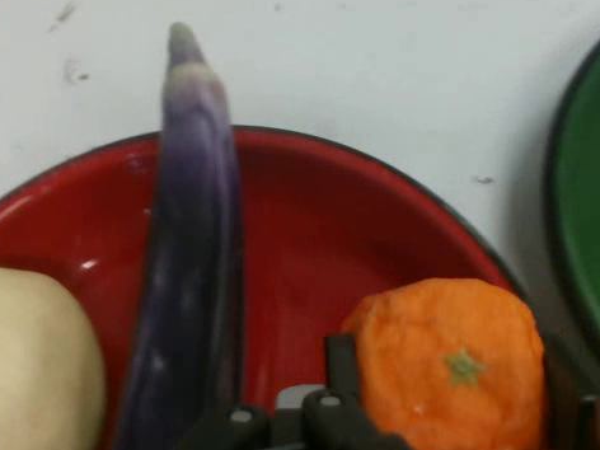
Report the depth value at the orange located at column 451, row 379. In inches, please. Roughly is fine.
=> Approx. 6 in
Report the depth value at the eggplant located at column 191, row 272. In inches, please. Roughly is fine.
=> Approx. 10 in
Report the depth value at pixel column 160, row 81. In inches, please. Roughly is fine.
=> Approx. 14 in
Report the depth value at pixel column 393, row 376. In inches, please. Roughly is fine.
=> Approx. 6 in
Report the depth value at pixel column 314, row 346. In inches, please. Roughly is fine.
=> Approx. 11 in
